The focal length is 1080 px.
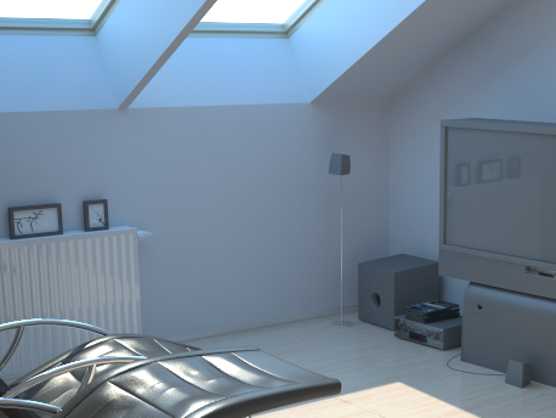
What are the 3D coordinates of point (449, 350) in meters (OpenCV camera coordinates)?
(1.08, 0.89, 6.68)

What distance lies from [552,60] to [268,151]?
197 centimetres

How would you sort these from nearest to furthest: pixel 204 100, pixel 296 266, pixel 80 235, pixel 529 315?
1. pixel 529 315
2. pixel 80 235
3. pixel 204 100
4. pixel 296 266

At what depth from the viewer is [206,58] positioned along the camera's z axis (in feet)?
23.3

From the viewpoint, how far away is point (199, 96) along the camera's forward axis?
22.8 ft

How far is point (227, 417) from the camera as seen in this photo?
3536mm

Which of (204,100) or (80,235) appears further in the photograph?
(204,100)

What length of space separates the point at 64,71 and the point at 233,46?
47.4 inches

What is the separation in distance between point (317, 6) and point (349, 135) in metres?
0.92

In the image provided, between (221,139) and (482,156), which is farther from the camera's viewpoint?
(221,139)

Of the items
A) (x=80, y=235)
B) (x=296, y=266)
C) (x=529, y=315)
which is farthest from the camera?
(x=296, y=266)

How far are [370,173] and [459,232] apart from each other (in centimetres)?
141

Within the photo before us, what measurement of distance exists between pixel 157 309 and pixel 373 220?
69.8 inches

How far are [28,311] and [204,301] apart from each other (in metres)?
1.21

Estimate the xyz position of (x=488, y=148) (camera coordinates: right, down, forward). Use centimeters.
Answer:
(122, -35, 619)

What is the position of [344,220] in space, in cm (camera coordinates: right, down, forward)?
(47, 8, 764)

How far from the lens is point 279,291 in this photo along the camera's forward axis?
292 inches

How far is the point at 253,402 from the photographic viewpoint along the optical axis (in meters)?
3.60

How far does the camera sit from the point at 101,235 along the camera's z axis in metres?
6.53

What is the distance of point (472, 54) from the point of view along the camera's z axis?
6.97 metres

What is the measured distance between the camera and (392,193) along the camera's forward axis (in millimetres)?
7803

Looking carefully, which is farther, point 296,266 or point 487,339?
point 296,266

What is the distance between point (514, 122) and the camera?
6239 millimetres
